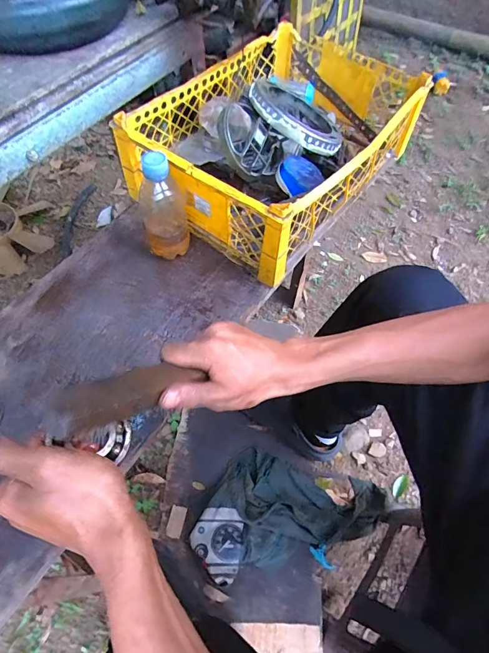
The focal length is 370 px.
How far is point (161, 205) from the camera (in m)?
0.50
